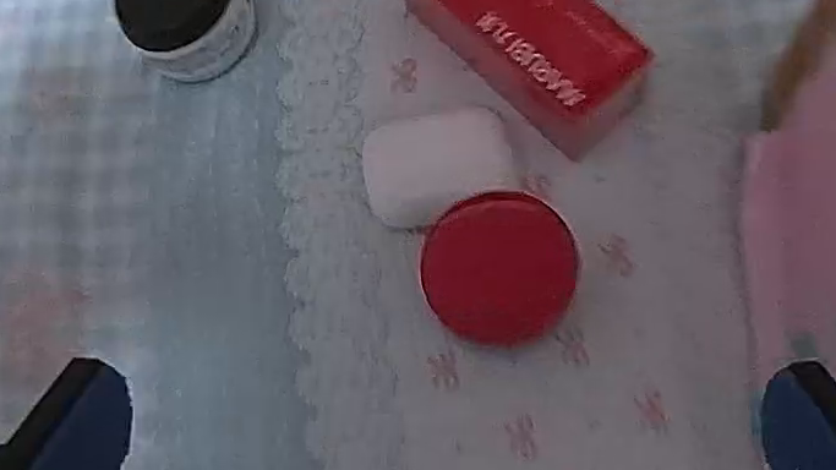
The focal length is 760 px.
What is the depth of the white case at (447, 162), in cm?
28.7
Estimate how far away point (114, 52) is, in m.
0.328
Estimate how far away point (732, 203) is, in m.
0.276
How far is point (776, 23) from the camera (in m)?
0.296
